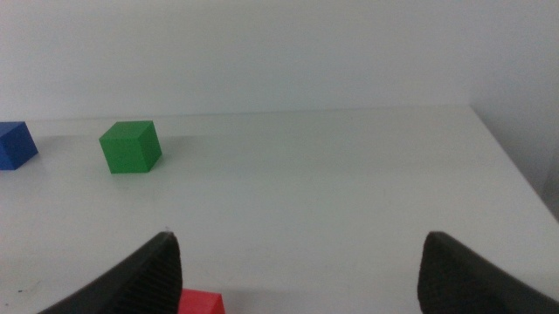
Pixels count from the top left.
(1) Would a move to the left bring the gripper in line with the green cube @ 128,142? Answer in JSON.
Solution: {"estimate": true}
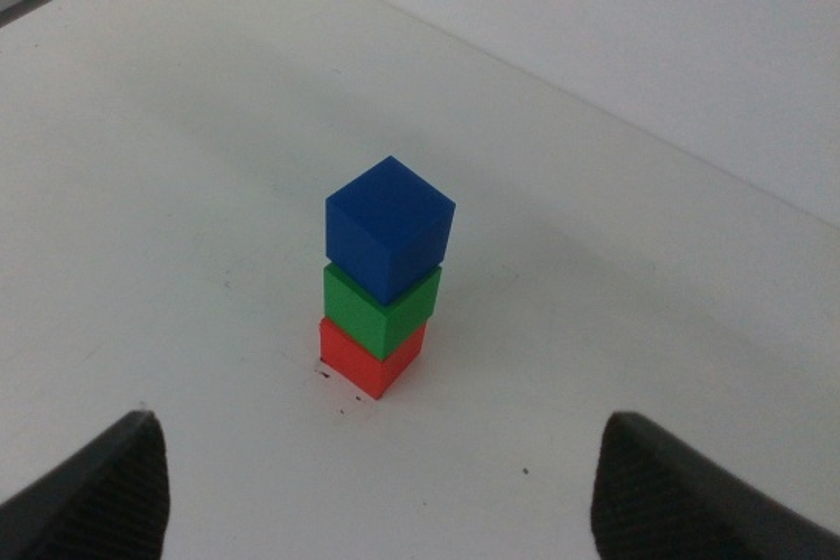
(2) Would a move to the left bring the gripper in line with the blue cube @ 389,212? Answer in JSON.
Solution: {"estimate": false}
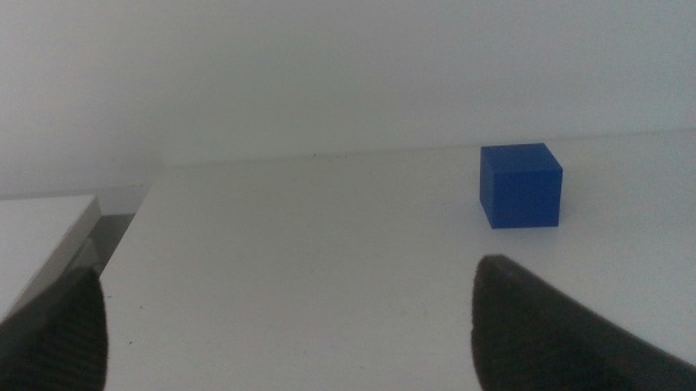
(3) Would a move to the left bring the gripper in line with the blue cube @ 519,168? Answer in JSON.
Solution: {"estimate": false}
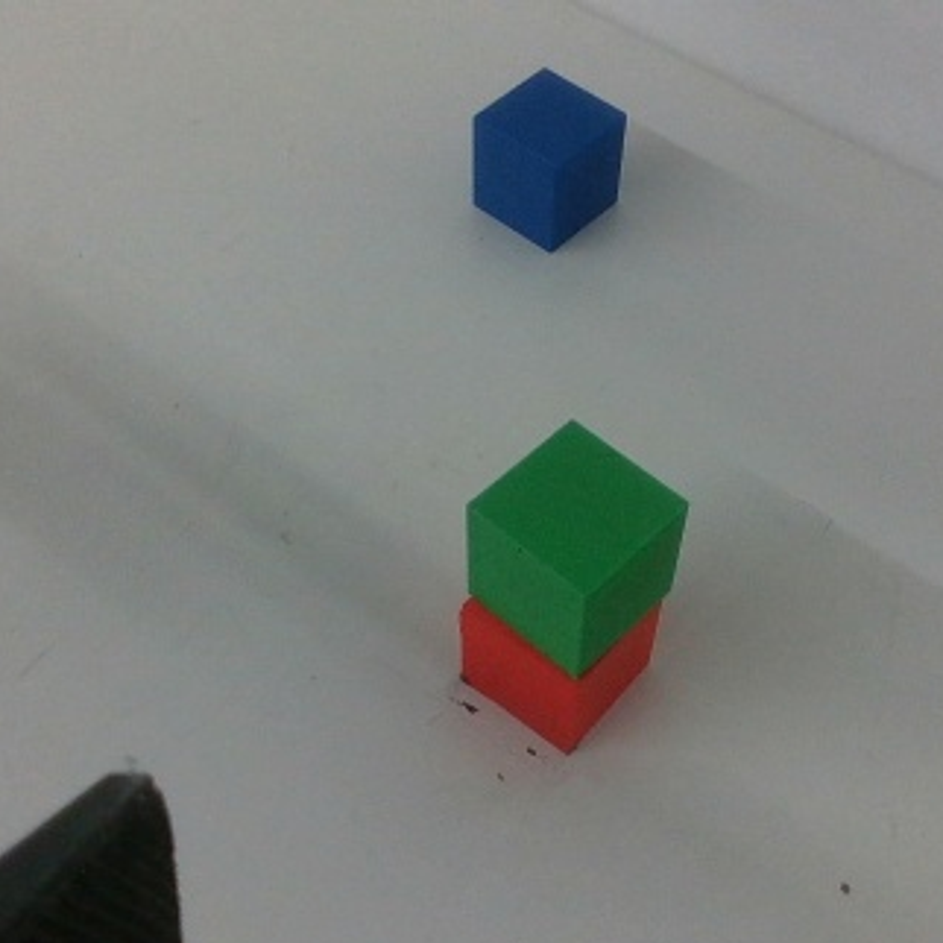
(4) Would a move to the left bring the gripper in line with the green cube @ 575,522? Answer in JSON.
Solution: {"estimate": false}
